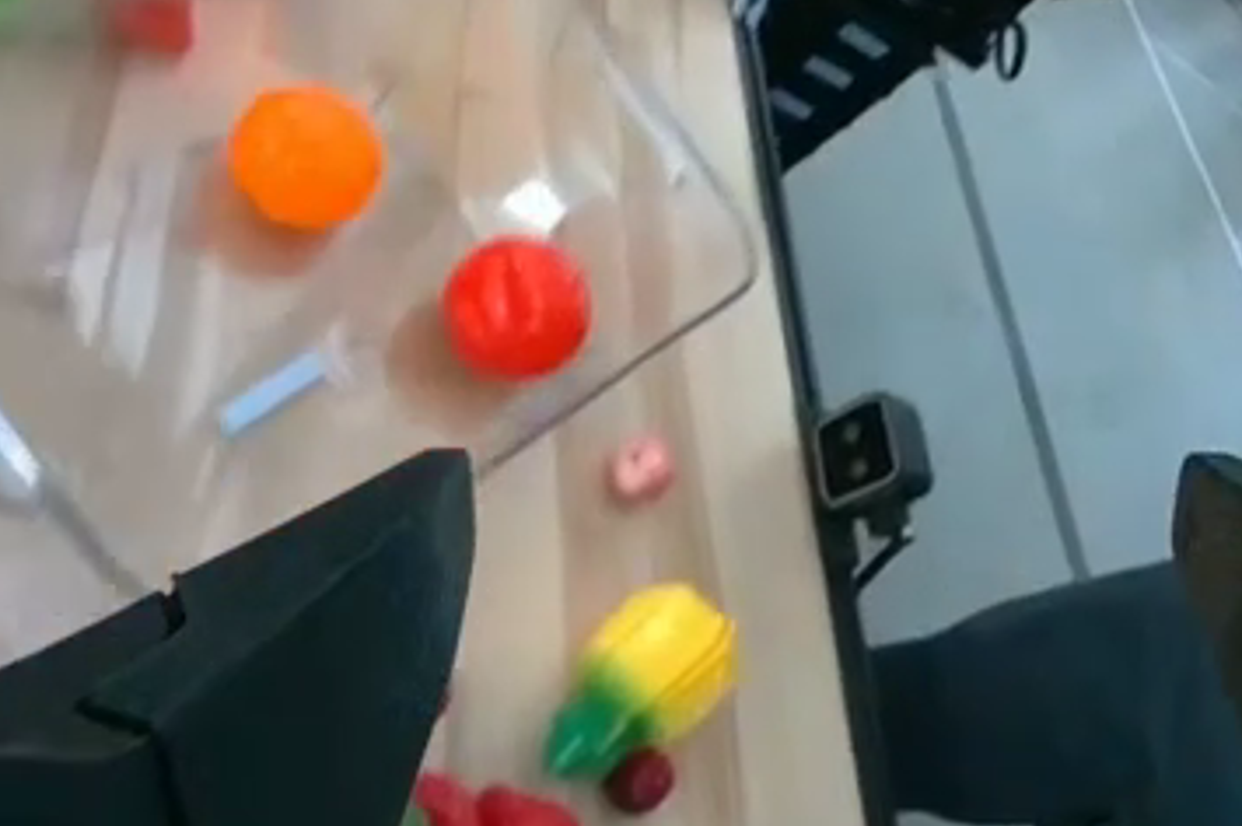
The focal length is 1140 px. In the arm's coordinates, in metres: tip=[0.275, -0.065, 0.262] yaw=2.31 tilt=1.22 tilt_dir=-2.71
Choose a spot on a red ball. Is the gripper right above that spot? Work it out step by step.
Red ball: pixel (519, 302)
Going straight down, the gripper lands: below the image
Error right in the image ≈ 0.065 m
Error up in the image ≈ 0.221 m
Image right, in the arm's axes = (cos(yaw), sin(yaw)) = (cos(2.31), sin(2.31)) = (-0.674, 0.739)
Image up, in the arm's axes = (-sin(yaw), cos(yaw)) = (-0.739, -0.674)
Move = error right * image right + error up * image up = 0.065 * (-0.674, 0.739) + 0.221 * (-0.739, -0.674) = (-0.207, -0.101) m
New position = tip + move = (0.275, -0.065) + (-0.207, -0.101) = (0.068, -0.166) m
Distance to move = sqrt((-0.207)^2 + (-0.101)^2) = 0.230 m
Lined up (within 0.02 m)? 0.230 >= 0.02, so no
